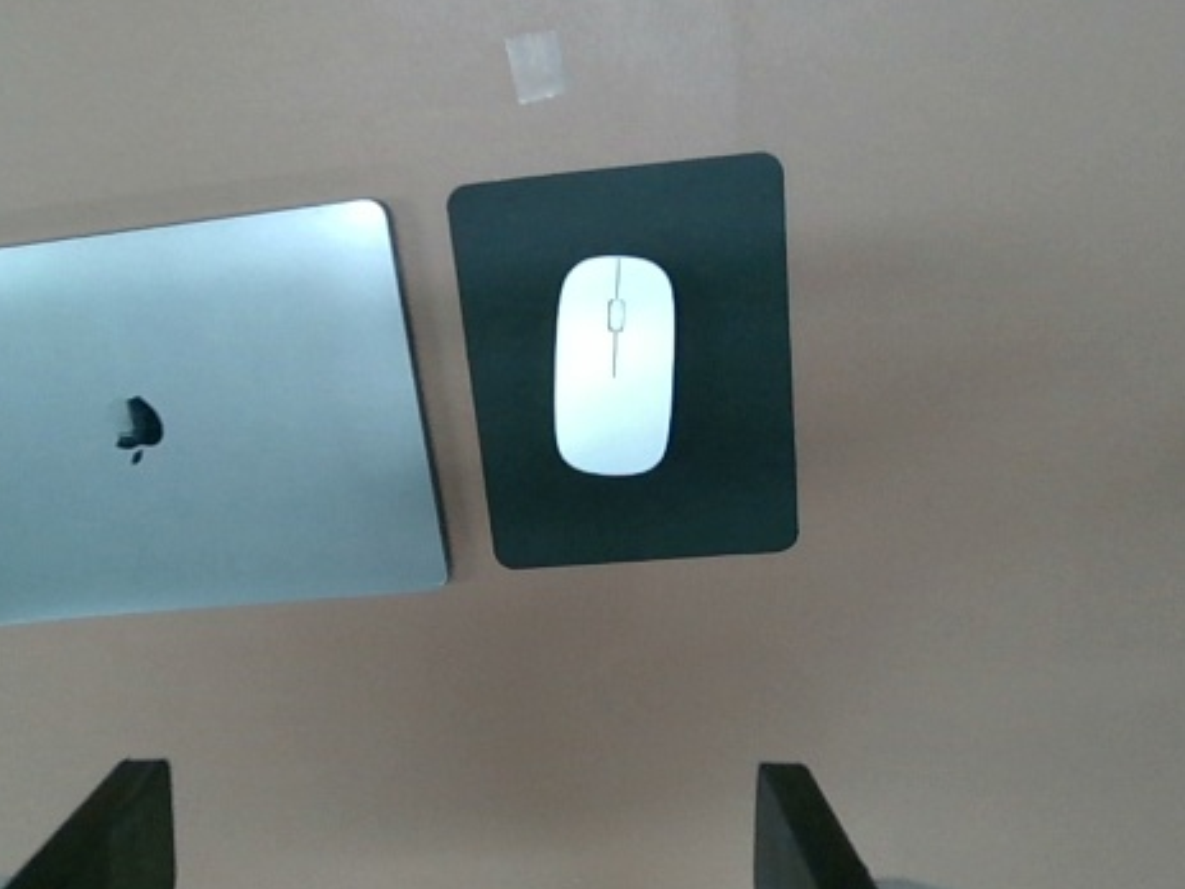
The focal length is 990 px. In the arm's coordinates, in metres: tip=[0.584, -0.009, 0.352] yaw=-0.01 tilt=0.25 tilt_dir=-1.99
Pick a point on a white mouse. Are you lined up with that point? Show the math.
White mouse: pixel (614, 318)
Spot straight below the gripper: (575, 320)
Offset right in the picture: about 0.019 m
Offset up in the picture: about 0.002 m
Picture right, in the arm's axes = (cos(yaw), sin(yaw)) = (cos(-0.01), sin(-0.01)) = (1.000, -0.010)
Picture up, in the arm's axes = (-sin(yaw), cos(yaw)) = (0.010, 1.000)
Move = offset right * picture right + offset up * picture up = 0.019 * (1.000, -0.010) + 0.002 * (0.010, 1.000) = (0.019, 0.002) m
Target = tip + move = (0.584, -0.009) + (0.019, 0.002) = (0.603, -0.007) m
Length of the move = sqrt(0.019^2 + 0.002^2) = 0.019 m
Lined up (within 0.02 m)? 0.019 < 0.02, so yes
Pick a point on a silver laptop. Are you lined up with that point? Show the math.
Silver laptop: pixel (167, 415)
Spot straight below the gripper: (575, 320)
Offset right in the picture: about -0.215 m
Offset up in the picture: about -0.049 m
Picture right, in the arm's axes = (cos(yaw), sin(yaw)) = (cos(-0.01), sin(-0.01)) = (1.000, -0.010)
Picture up, in the arm's axes = (-sin(yaw), cos(yaw)) = (0.010, 1.000)
Move = offset right * picture right + offset up * picture up = -0.215 * (1.000, -0.010) + (-0.049) * (0.010, 1.000) = (-0.215, -0.047) m
Target = tip + move = (0.584, -0.009) + (-0.215, -0.047) = (0.369, -0.056) m
Length of the move = sqrt((-0.215)^2 + (-0.047)^2) = 0.220 m
Lined up (within 0.02 m)? 0.220 >= 0.02, so no
